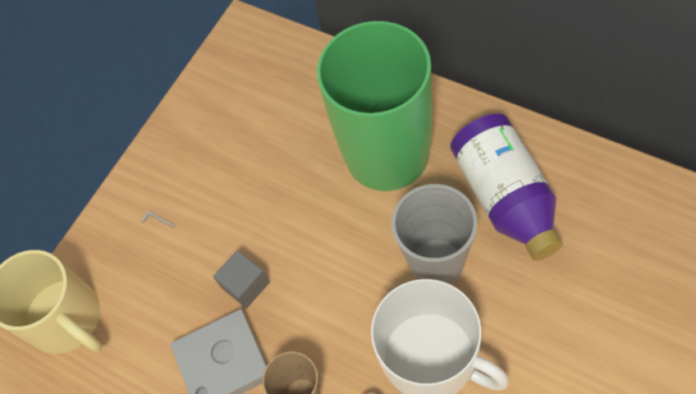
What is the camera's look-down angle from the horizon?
approx. 63 deg

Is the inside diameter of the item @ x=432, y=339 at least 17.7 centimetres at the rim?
nope

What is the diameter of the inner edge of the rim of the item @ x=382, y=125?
approx. 9.1 centimetres

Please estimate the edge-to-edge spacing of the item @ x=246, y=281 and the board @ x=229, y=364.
approx. 0.5 centimetres

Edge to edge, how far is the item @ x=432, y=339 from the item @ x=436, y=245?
approx. 1.2 centimetres

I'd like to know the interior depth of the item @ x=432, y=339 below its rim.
approx. 7.6 centimetres

